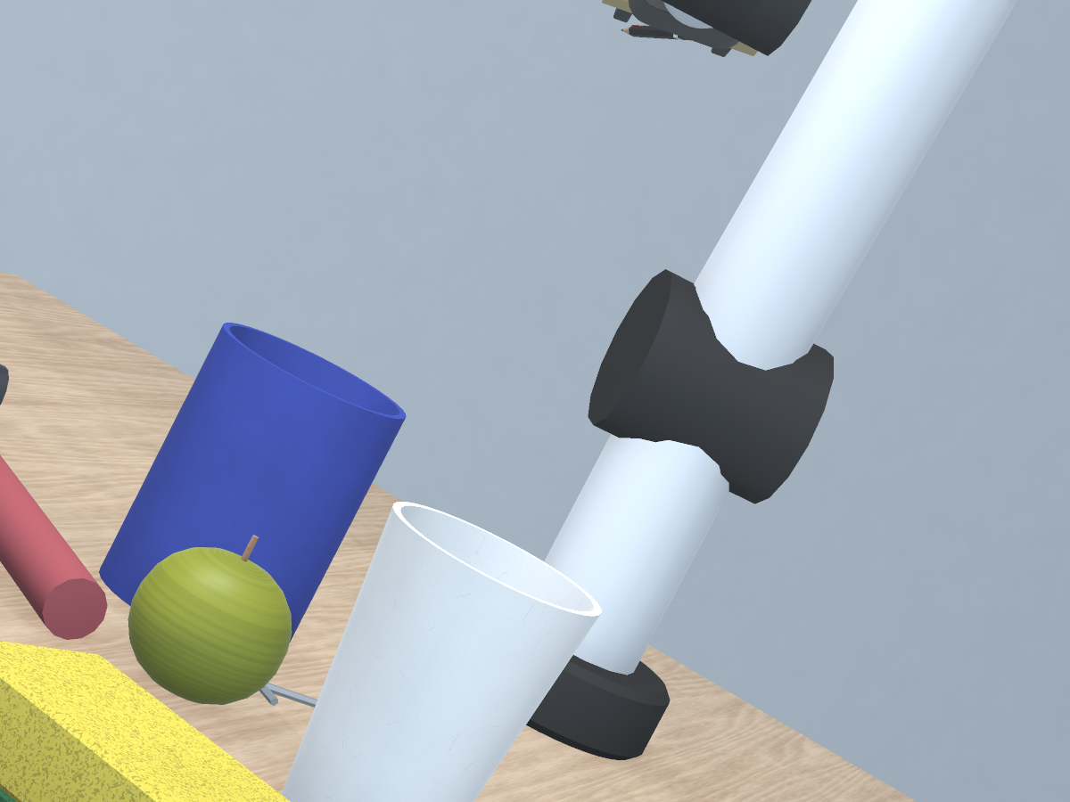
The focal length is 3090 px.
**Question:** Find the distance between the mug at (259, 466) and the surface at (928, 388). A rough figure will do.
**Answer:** 15 feet

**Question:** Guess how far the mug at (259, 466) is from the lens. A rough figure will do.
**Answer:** 4 feet

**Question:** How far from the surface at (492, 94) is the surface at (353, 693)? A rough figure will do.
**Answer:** 14 feet

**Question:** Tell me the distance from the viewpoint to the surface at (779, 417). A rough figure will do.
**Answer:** 5 feet

